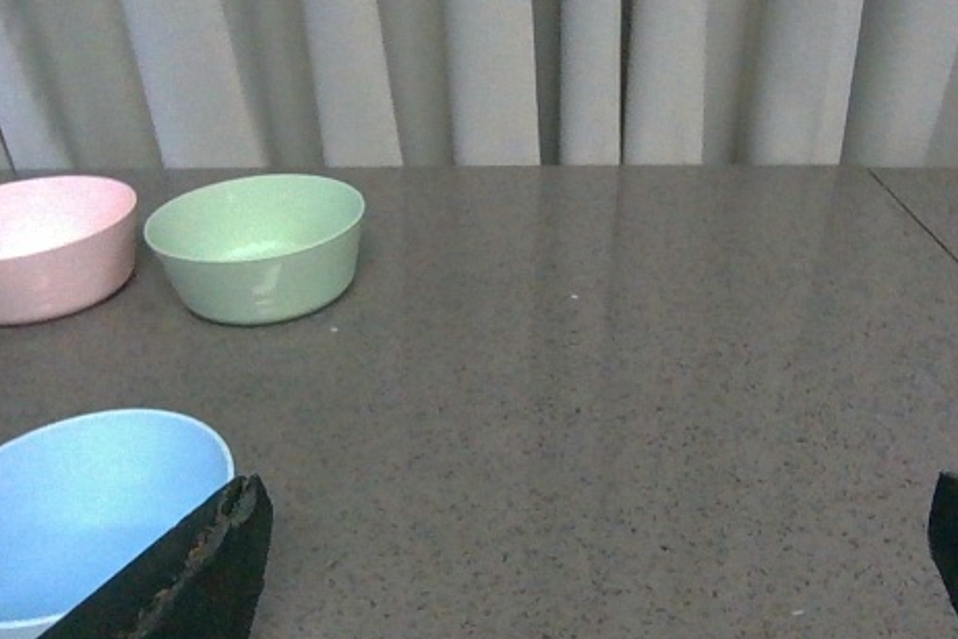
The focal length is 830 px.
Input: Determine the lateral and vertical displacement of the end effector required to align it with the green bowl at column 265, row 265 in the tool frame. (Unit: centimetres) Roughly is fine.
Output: Left: 13 cm and down: 12 cm.
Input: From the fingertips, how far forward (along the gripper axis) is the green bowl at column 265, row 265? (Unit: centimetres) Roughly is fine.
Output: 29 cm.
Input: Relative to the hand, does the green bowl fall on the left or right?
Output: Left.
